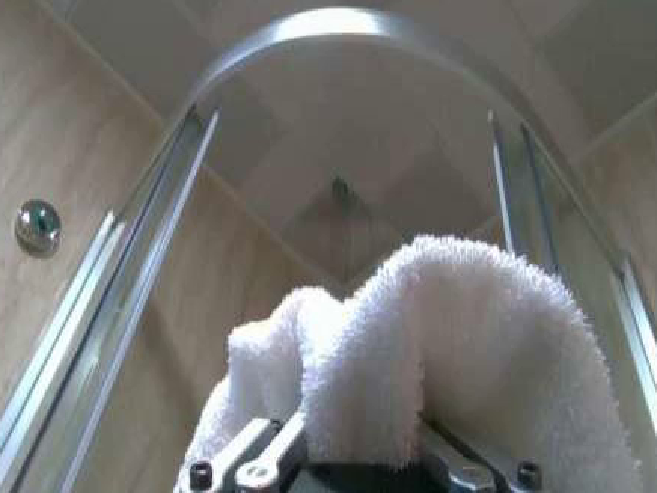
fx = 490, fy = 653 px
- Guess how far the point at x=629, y=76 is from the lens.
- 1222 millimeters
- Need the closer of the point at x=305, y=153 and the point at x=44, y=311 to the camera.
- the point at x=44, y=311
- From the camera, how far is the point at x=107, y=370?
- 598 millimeters
